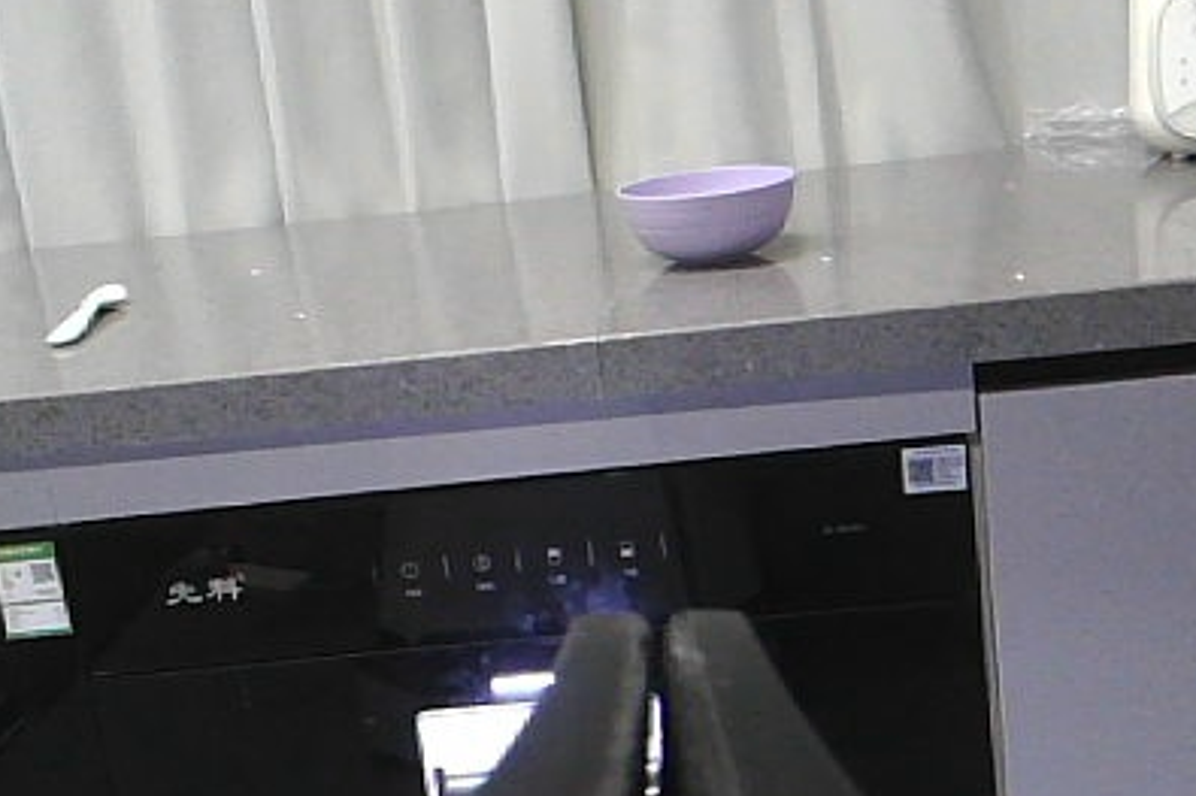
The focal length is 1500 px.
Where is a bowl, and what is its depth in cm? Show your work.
Location: (700, 216)
Opposite edges: (632, 226), (787, 204)
Span in pixels = √((787 − 632)² + (226 − 204)²) = 157 px
Actual span ≈ 11.2 cm
Distance from the camera = focal length × actual span ÷ span in pixels = 1500 × 11.2 ÷ 157 = 107.0 cm
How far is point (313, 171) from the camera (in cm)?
154.7
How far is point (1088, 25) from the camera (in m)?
1.488
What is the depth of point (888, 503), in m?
0.951
